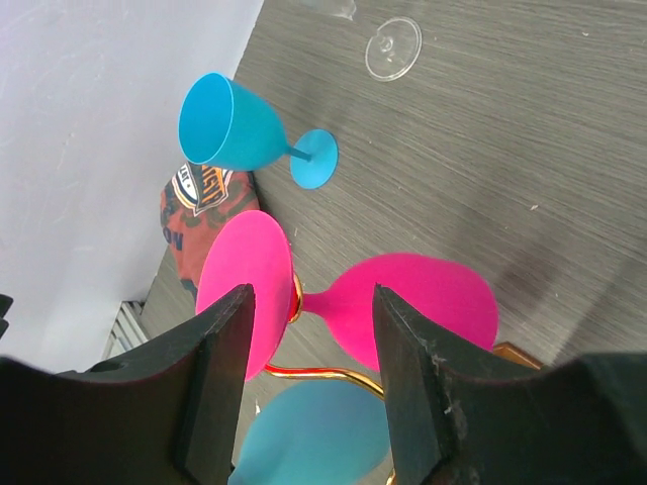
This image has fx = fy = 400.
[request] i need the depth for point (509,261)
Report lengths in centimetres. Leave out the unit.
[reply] 34.9
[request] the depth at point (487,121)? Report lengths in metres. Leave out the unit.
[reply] 0.366
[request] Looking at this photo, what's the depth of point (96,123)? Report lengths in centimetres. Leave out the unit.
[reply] 57.0
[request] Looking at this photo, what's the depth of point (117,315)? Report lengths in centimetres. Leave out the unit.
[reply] 78.5
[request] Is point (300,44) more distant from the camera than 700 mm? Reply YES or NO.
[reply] NO
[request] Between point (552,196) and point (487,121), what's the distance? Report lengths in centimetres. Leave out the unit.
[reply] 9.1
